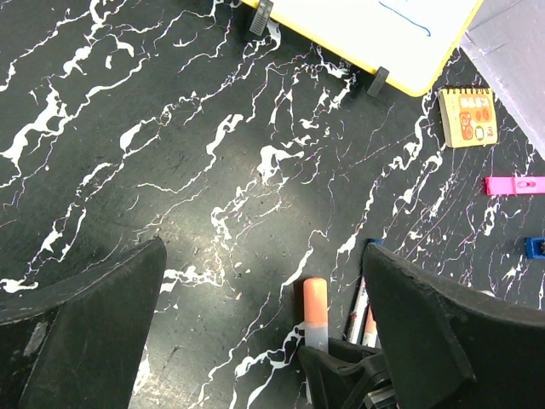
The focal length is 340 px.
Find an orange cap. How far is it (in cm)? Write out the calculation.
Location: (315, 287)
Edges: (314, 278), (316, 324)
Size in pixels = √((316 - 314)² + (324 - 278)²) = 46 px
True size ≈ 4.4 cm
Depth = focal length × true size / size in pixels = 340 × 4.4 / 46 = 32.5 cm
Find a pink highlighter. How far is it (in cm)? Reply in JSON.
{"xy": [524, 185], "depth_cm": 48.5}
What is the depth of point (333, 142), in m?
0.366
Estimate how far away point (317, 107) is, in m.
0.361
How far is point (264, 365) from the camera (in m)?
0.309
